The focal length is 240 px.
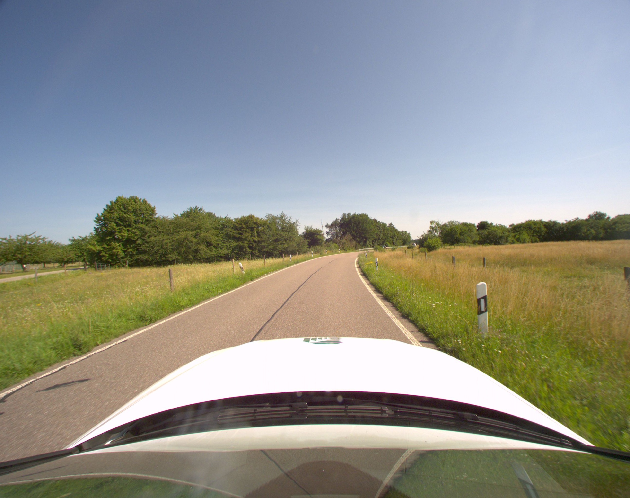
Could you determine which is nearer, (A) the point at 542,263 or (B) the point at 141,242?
(A) the point at 542,263

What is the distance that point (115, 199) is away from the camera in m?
40.0

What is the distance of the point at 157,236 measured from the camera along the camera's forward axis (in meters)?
42.5

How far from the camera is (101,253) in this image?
40.7 meters

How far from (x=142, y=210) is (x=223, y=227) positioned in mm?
13699

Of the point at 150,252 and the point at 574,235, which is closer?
the point at 150,252

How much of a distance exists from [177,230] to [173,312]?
41.0 meters

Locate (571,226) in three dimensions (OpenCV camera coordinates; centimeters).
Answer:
(8040, -666, 7533)

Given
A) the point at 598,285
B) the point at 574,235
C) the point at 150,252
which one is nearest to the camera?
the point at 598,285

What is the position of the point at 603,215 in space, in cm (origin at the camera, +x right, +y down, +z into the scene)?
(9510, -1057, 7894)

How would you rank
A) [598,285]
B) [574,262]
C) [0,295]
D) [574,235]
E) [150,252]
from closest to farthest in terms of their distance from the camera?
[598,285] < [0,295] < [574,262] < [150,252] < [574,235]

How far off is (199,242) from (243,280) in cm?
3480

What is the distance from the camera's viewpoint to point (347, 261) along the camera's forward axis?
85.4 feet

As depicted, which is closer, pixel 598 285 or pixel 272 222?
pixel 598 285

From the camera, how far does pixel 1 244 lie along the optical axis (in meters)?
32.8

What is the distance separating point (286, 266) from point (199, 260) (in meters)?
32.3

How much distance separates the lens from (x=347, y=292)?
26.7 ft

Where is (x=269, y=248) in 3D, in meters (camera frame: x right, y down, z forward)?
(-10.28, 0.10, 48.89)

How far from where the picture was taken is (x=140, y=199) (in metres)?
42.9

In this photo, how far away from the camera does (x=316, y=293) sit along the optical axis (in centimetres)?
792

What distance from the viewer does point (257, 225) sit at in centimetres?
5508

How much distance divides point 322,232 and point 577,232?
80687mm

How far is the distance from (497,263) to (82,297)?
28.1 meters
